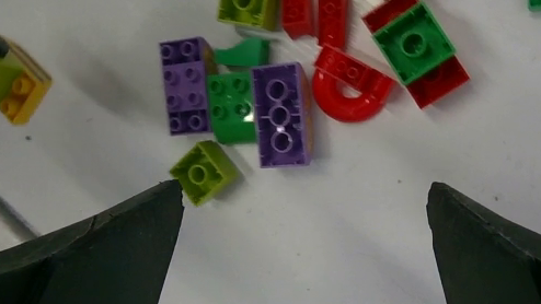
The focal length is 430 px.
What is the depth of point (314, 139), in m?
0.284
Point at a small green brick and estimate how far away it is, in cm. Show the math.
Position in the image: (206, 170)
Edge pixels: (188, 152), (219, 191)
Size in pixels = √((219 − 188)² + (191 − 152)²) = 50 px
Real size ≈ 3.4 cm
Distance from the camera = focal length × real size ÷ size in pixels = 430 × 3.4 ÷ 50 = 29.2 cm
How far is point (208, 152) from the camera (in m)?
0.284
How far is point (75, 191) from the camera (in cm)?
33.9
